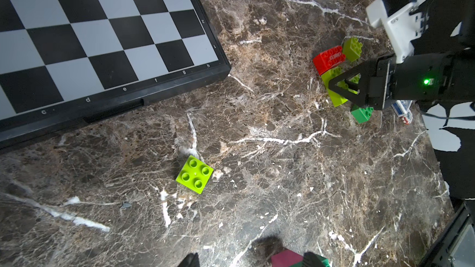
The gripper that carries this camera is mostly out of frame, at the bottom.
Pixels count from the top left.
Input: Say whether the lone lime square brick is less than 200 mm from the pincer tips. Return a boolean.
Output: True
